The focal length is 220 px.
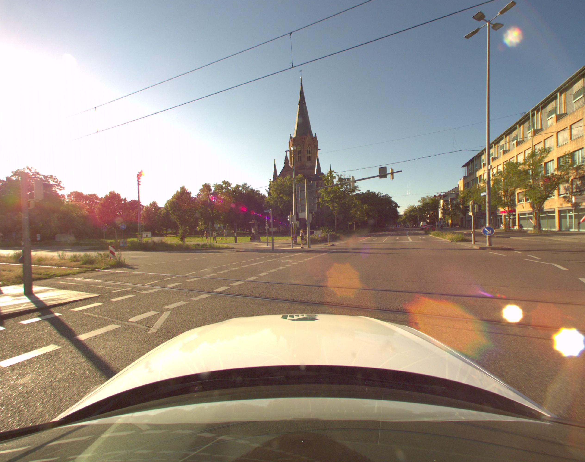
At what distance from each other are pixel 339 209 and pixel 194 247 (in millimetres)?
27059

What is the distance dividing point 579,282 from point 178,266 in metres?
13.6

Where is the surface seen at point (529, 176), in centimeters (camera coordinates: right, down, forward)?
(3131, -715, 2911)

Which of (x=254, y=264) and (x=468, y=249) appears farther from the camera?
(x=468, y=249)

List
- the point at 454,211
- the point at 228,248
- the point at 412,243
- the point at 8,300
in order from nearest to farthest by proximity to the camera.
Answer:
the point at 8,300, the point at 412,243, the point at 228,248, the point at 454,211

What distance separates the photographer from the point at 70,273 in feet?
31.7

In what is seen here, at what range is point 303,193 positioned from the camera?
21.7m

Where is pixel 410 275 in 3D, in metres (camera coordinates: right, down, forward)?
(3.73, 1.39, 7.04)

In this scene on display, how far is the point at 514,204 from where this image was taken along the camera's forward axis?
120ft

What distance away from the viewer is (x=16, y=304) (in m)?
5.28

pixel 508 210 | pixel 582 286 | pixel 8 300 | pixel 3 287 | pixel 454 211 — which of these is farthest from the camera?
pixel 454 211

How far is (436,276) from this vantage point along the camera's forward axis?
22.1 ft

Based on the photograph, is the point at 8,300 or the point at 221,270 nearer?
the point at 8,300

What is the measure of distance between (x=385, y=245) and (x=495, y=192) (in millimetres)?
32709

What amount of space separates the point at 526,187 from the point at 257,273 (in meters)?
38.6

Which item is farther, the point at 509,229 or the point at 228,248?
the point at 509,229

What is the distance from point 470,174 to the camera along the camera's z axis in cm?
6608

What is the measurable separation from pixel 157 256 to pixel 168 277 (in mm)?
10857

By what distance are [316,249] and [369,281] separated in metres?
12.9

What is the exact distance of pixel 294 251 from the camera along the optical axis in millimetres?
17502

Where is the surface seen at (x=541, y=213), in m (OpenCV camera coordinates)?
(33.89, -2.37, 29.94)

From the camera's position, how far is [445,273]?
718cm

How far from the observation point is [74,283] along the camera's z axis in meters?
7.75
